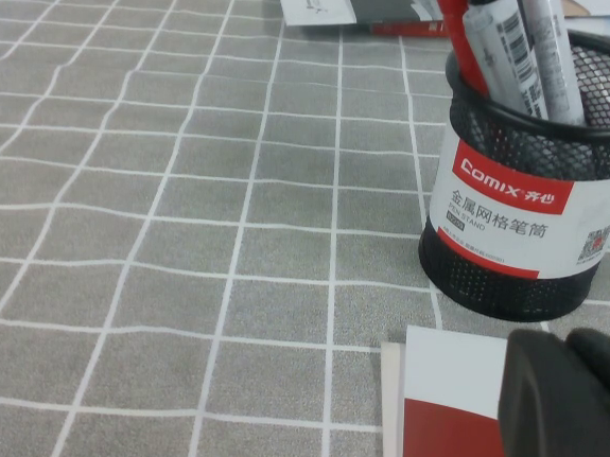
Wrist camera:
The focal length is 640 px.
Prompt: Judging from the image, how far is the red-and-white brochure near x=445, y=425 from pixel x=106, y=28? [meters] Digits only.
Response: 0.422

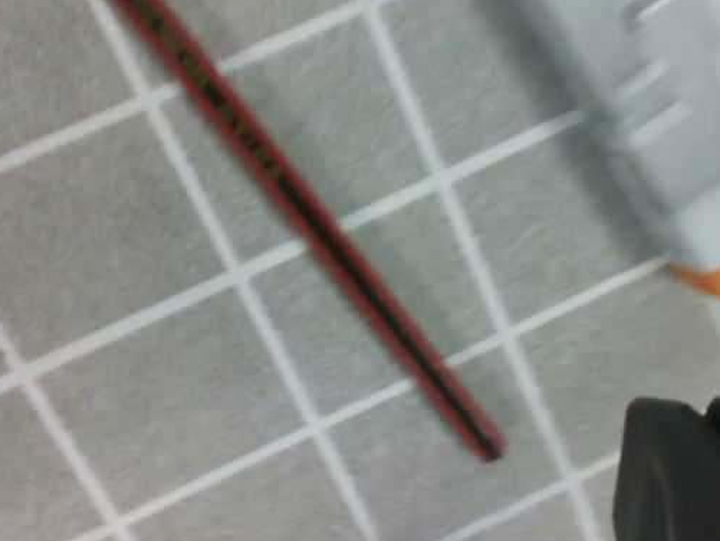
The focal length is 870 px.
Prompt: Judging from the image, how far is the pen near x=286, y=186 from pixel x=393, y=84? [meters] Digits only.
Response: 0.029

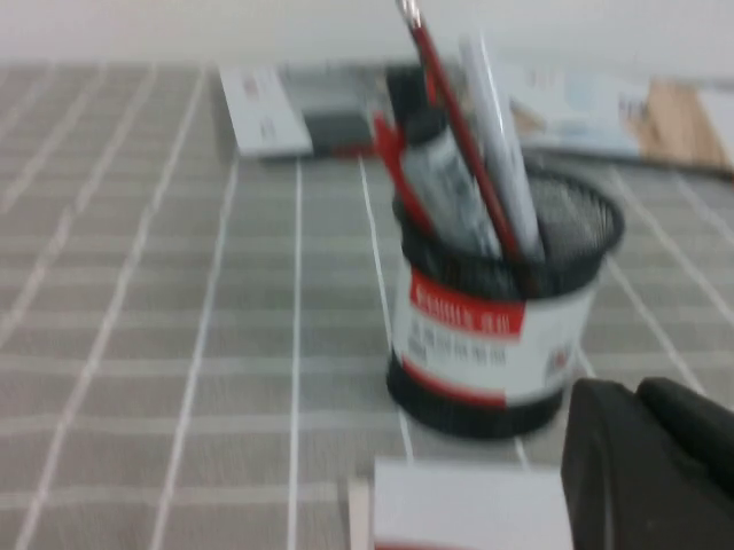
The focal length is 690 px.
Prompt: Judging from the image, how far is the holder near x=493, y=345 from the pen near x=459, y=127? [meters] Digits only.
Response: 0.085

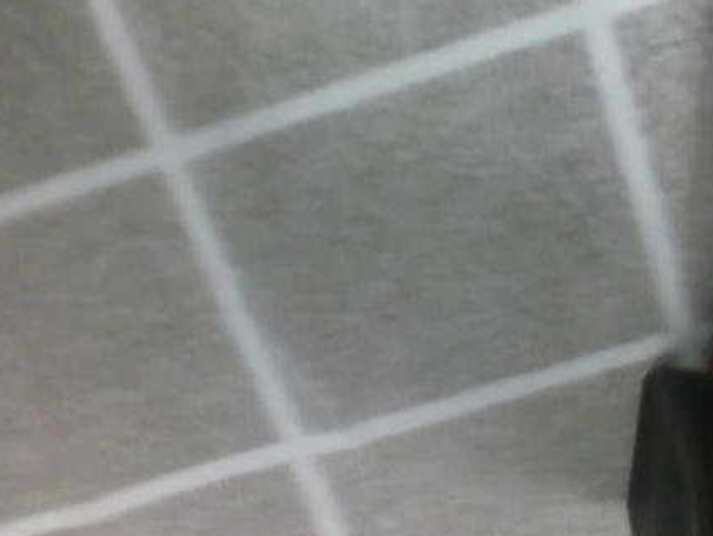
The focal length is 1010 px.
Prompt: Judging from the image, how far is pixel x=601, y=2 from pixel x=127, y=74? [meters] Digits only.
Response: 0.048

